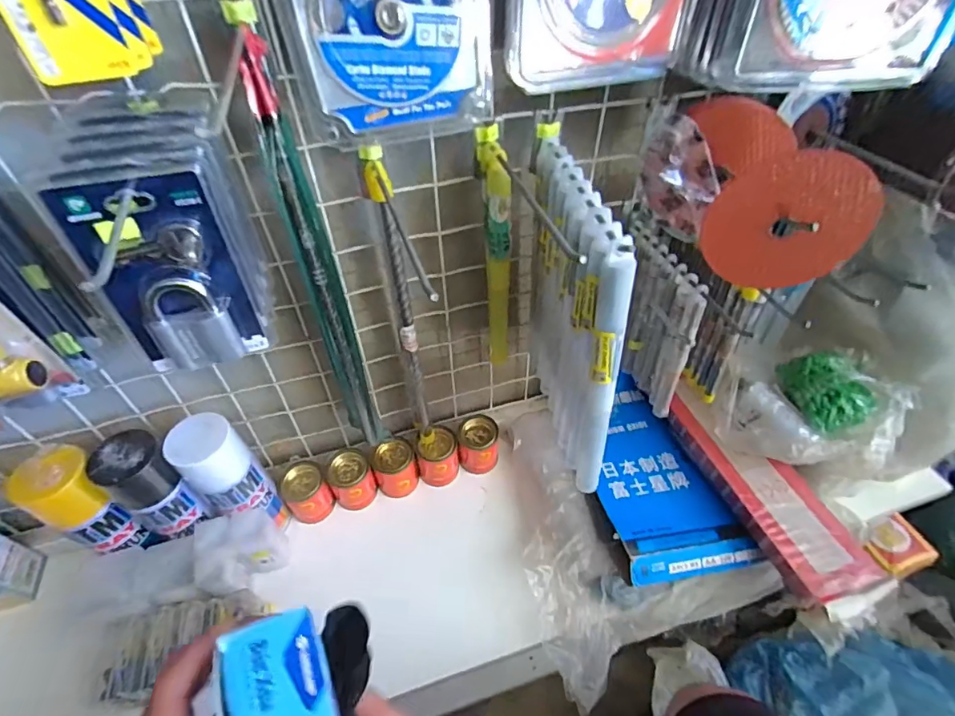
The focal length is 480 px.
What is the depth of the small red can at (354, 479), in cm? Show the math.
Endpoints: (351, 449), (351, 510)
True size ≈ 7.9 cm
Size in pixels = 510 - 449 = 61 px
Distance = focal length · true size / size in pixels = 480 · 7.9 / 61 = 62.2 cm
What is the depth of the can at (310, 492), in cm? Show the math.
Endpoints: (291, 464), (320, 521)
True size ≈ 8.2 cm
Size in pixels = √((320 - 291)² + (521 - 464)²) = 64 px
Distance = focal length · true size / size in pixels = 480 · 8.2 / 64 = 61.5 cm
